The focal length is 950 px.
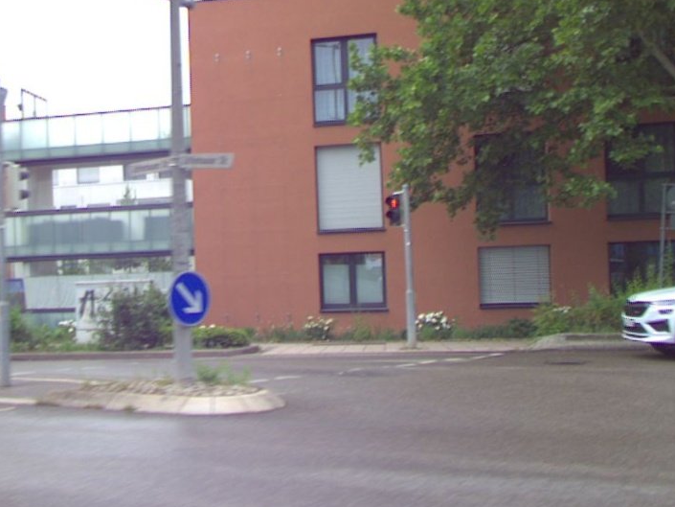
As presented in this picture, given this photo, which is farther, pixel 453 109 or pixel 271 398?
pixel 453 109

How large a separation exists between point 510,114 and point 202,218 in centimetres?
906

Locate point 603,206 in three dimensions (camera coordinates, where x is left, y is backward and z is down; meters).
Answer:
(-6.48, -26.04, -1.14)

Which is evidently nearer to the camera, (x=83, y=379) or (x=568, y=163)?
(x=83, y=379)

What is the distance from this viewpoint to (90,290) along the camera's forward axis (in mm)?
23810

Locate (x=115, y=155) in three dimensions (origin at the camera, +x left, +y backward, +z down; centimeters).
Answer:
(656, -2767, -281)

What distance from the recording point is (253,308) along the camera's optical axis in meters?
26.6

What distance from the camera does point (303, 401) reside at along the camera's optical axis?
10458 millimetres

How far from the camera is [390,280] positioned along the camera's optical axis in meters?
26.5

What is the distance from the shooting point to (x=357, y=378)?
1310cm

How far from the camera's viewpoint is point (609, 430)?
9.06 meters

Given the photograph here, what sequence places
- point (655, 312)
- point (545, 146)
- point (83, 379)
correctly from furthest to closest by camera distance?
point (545, 146)
point (655, 312)
point (83, 379)

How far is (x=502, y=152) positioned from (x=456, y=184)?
1.23 metres

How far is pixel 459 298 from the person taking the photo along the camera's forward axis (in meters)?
26.3

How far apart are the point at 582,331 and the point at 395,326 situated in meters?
7.98

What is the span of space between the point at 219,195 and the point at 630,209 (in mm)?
10487

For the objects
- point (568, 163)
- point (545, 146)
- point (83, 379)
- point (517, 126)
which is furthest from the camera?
point (545, 146)

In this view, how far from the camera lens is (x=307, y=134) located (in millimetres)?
26528

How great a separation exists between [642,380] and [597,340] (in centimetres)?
597

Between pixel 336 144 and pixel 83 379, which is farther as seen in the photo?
pixel 336 144

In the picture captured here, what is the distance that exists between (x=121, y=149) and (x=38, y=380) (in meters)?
15.7

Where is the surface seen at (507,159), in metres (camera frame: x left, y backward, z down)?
(-3.87, -23.90, -2.13)

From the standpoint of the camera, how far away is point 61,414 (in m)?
9.65
